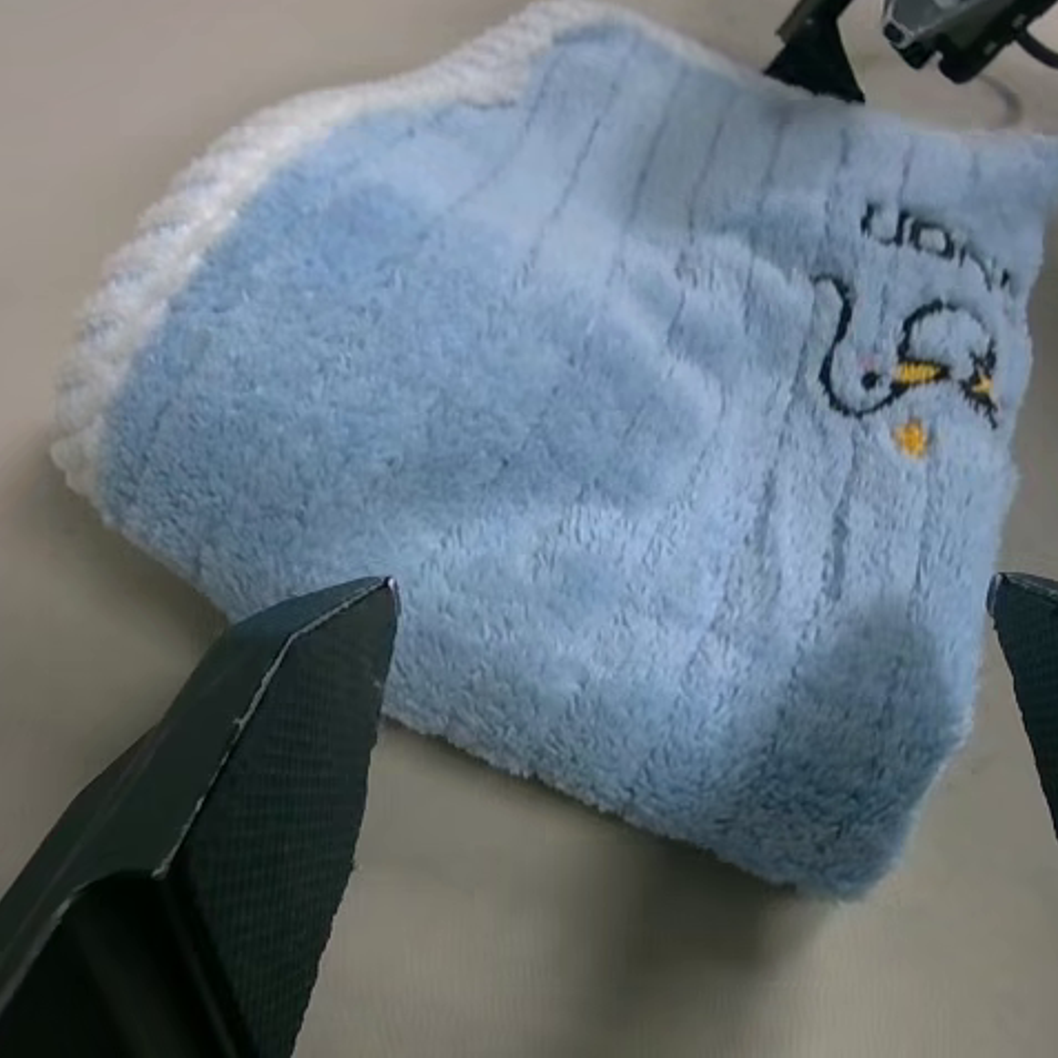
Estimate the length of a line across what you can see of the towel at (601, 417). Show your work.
Actual span ≈ 12.4 cm
Edge pixels: (107, 274), (1001, 533)
Span in pixels = √((1001 - 107)² + (533 - 274)²) = 931 px
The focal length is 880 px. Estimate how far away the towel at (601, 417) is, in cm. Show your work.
Distance from the camera = focal length × actual span / span in pixels = 880 × 12.4 / 931 = 11.7 cm
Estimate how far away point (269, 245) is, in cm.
10.4
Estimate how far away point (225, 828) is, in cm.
6.2
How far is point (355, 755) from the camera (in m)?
0.086
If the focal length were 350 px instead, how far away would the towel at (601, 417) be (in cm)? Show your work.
Distance from the camera = focal length × actual span / span in pixels = 350 × 12.4 / 931 = 4.7 cm
